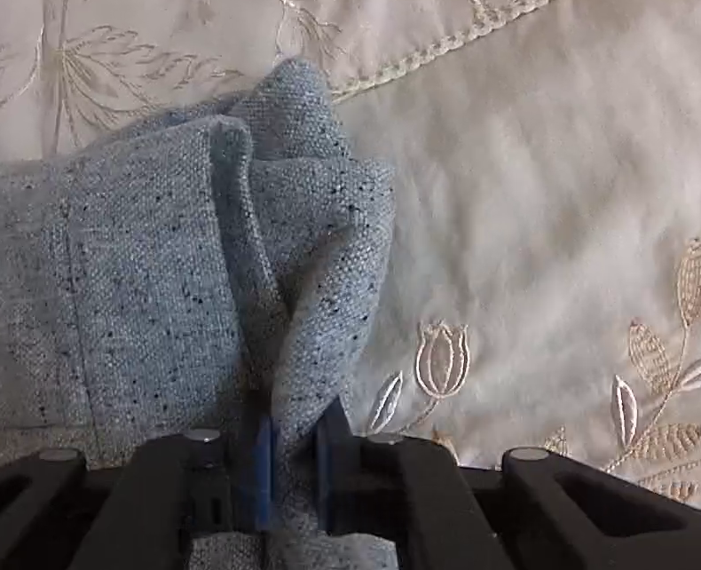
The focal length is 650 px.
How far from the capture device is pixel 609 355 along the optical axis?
15.1 cm

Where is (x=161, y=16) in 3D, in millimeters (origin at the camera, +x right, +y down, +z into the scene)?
(-66, -95, 214)

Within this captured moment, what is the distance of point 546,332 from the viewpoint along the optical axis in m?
0.156

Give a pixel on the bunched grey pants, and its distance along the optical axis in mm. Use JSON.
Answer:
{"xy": [63, 304], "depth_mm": 158}

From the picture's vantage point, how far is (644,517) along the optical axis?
2.93 inches

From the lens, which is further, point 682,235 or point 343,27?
point 343,27

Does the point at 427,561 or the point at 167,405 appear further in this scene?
the point at 167,405

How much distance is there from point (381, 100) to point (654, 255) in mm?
86

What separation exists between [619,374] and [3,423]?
0.527 feet

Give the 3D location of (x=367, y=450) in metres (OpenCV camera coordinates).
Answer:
(0.003, 0.026, 0.103)

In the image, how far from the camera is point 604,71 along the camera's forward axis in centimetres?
15.9

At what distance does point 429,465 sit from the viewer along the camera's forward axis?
0.300ft

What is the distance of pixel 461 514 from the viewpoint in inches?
2.98

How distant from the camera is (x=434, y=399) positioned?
0.164 meters

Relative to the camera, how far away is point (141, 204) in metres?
0.154

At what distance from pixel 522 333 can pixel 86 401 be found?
10.8 cm

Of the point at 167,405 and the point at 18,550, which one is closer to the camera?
the point at 18,550

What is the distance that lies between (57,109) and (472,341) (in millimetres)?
172
